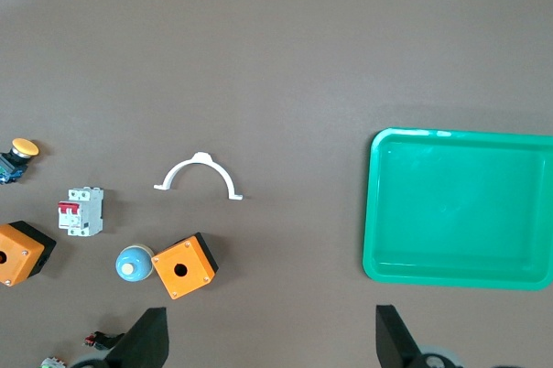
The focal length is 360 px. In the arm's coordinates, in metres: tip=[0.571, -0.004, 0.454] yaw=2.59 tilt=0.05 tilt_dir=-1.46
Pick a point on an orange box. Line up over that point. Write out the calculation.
Orange box: at (186, 266)
Spot straight below the gripper: (294, 197)
Gap right in the image: about -0.173 m
Gap up in the image: about -0.102 m
Image right, in the arm's axes = (cos(yaw), sin(yaw)) = (cos(2.59), sin(2.59)) = (-0.852, 0.524)
Image up, in the arm's axes = (-sin(yaw), cos(yaw)) = (-0.524, -0.852)
Move = gap right * image right + gap up * image up = -0.173 * (-0.852, 0.524) + (-0.102) * (-0.524, -0.852) = (0.201, -0.004) m
Target = tip + move = (0.571, -0.004) + (0.201, -0.004) = (0.772, -0.008) m
Length of the move = sqrt(0.201^2 + (-0.004)^2) = 0.201 m
Already lined up (within 0.02 m)? 0.201 >= 0.02, so no
